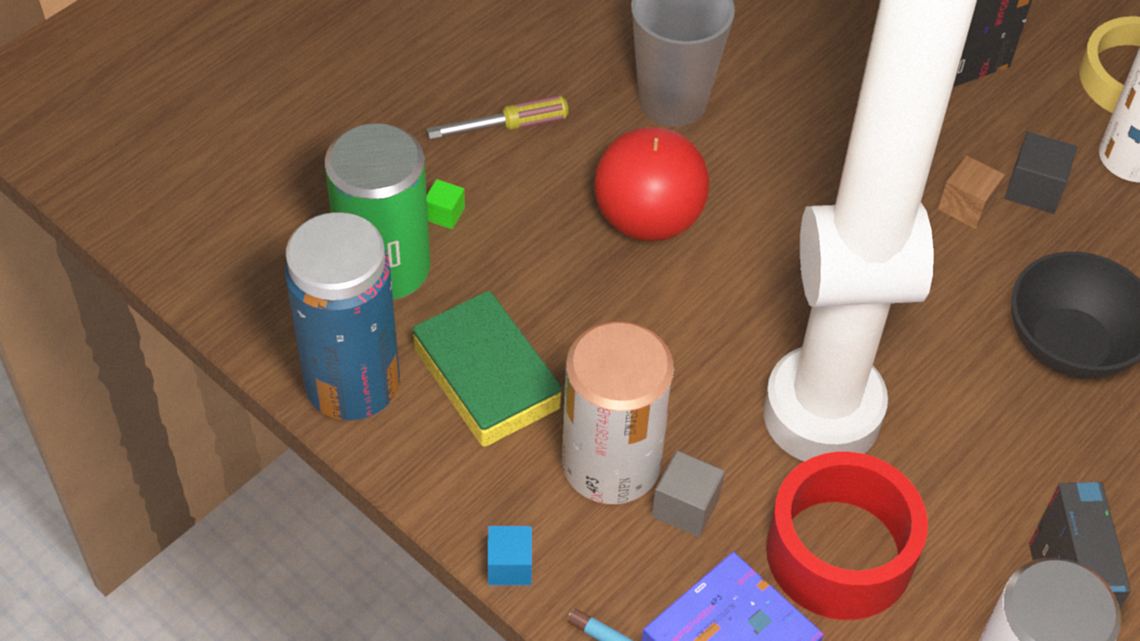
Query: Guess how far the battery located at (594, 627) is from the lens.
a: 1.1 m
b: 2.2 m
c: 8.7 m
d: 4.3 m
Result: a
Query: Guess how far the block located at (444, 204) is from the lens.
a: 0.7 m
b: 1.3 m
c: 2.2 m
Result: b
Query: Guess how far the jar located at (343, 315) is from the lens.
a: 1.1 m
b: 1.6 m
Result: a
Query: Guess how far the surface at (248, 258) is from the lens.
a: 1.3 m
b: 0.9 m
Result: a
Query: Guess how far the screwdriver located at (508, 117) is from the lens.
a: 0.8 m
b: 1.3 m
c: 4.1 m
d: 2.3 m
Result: b
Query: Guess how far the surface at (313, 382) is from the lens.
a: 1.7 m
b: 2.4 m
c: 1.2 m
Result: c
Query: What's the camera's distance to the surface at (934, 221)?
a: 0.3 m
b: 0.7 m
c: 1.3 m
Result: c
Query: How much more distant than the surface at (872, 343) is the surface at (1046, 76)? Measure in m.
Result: 0.3 m
